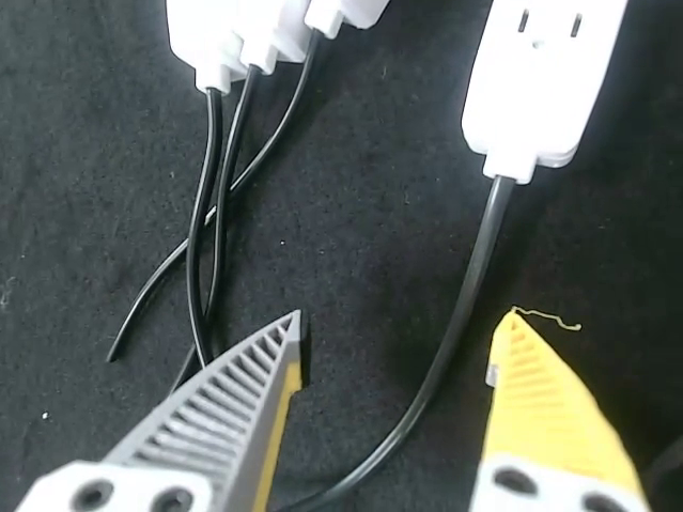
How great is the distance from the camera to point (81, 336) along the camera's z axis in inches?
7.22

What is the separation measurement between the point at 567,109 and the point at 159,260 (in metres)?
0.138

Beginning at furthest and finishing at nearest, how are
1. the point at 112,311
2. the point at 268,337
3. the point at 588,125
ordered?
the point at 112,311
the point at 588,125
the point at 268,337

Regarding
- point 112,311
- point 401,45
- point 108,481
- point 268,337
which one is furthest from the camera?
point 112,311

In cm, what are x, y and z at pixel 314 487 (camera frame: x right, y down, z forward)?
(-0.8, 7.0, 14.7)

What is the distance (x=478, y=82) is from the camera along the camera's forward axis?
12.6 cm

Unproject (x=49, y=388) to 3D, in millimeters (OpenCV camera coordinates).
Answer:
(-112, 51, 186)

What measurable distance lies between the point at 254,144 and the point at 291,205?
0.086ft

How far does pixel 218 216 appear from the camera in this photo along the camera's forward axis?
161 millimetres

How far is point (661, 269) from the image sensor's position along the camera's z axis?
0.124 metres

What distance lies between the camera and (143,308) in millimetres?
176

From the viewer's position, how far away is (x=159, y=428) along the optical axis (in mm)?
85

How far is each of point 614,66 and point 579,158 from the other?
2.7cm

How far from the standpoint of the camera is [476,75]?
12.7cm

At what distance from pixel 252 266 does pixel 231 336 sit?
24 mm

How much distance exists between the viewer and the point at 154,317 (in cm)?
17.3

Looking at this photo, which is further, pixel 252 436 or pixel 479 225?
pixel 479 225

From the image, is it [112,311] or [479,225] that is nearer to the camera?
[479,225]

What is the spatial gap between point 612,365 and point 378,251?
6.8cm

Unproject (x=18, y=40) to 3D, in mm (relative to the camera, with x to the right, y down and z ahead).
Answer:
(-147, -98, 216)

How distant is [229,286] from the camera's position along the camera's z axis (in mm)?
164

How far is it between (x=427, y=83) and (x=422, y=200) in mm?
37

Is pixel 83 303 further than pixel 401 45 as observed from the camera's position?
Yes
